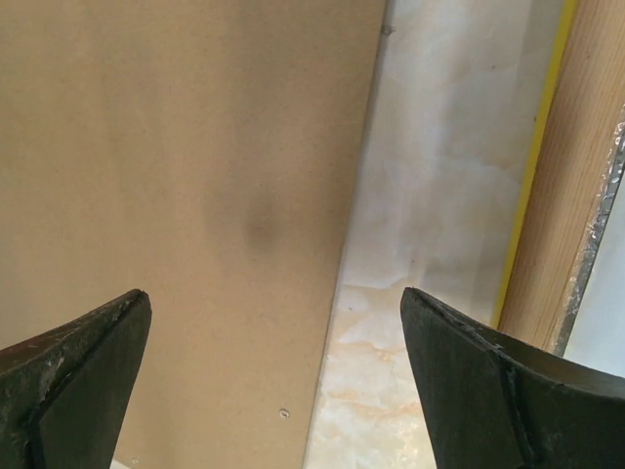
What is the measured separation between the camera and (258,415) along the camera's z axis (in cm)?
21.8

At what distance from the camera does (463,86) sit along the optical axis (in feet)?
0.42

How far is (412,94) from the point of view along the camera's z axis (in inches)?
5.22

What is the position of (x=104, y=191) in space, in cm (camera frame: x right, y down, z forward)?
(-10.0, -2.0, 19.5)

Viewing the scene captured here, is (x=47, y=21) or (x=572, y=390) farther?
(x=47, y=21)

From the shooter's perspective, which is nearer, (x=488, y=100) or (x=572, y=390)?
(x=572, y=390)

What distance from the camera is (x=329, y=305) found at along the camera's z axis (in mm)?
175

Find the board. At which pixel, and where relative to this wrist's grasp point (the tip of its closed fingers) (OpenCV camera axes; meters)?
(136,147), offset (-0.063, -0.059, 0.030)

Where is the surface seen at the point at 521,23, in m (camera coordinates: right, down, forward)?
(0.056, -0.056, 0.116)

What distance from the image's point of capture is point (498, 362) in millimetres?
86

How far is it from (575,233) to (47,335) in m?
0.15

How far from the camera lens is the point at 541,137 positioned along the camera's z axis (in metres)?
0.12

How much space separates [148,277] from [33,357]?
130 millimetres

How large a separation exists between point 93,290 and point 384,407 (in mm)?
165

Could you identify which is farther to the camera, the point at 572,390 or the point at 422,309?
the point at 422,309

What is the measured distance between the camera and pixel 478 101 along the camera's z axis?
0.418ft

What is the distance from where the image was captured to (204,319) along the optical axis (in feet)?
0.67

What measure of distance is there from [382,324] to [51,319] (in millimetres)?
211
